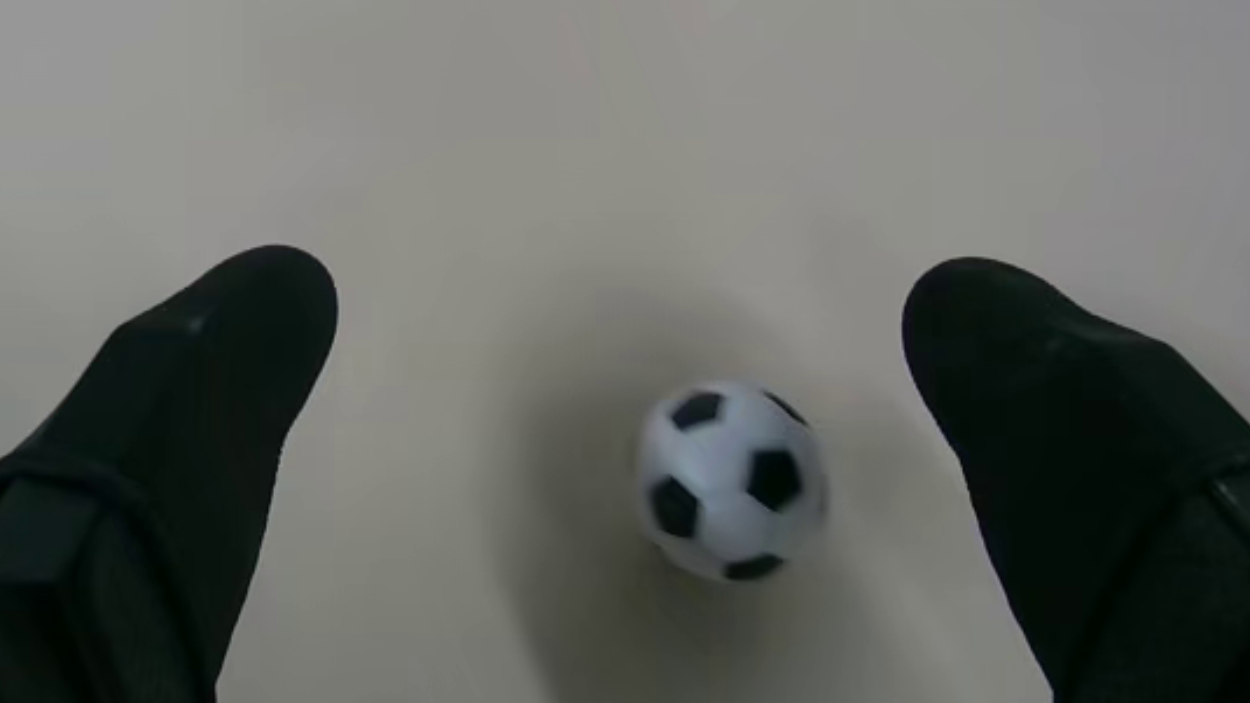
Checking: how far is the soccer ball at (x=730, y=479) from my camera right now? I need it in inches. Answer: 4.5 in.
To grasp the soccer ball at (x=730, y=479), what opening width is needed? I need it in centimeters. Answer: Somewhere near 2.4 cm.
